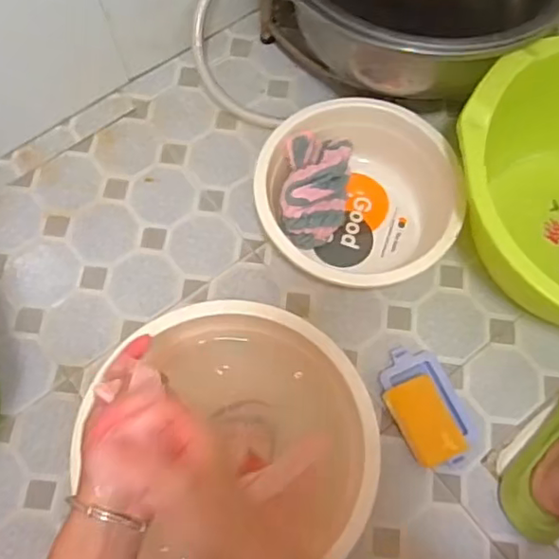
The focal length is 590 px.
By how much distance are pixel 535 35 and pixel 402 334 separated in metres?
0.405

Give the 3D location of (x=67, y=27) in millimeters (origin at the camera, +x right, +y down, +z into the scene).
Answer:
(-282, -336, 793)

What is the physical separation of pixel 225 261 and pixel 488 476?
435mm

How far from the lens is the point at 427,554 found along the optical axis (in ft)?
2.287

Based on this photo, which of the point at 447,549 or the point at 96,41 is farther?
the point at 96,41

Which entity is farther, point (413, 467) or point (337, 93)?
point (337, 93)

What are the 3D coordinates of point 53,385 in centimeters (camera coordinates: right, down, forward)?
(-29.0, 13.5, 76.2)

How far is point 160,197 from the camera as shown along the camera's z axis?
2.817ft

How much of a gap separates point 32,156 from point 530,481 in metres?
0.802

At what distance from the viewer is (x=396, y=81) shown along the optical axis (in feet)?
2.583

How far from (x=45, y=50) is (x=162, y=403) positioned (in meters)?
0.627

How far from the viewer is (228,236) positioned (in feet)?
2.748

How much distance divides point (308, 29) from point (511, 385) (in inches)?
21.60

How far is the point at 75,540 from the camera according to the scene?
1.284 ft

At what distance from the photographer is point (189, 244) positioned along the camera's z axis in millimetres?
831

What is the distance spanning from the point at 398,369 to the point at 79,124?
58.4 cm

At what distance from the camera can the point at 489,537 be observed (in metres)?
0.702

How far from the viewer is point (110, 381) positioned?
462 millimetres

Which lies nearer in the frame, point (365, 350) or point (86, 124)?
point (365, 350)

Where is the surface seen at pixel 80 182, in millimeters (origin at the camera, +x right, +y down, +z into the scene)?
(-290, -141, 865)

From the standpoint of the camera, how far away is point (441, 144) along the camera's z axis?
76.7cm
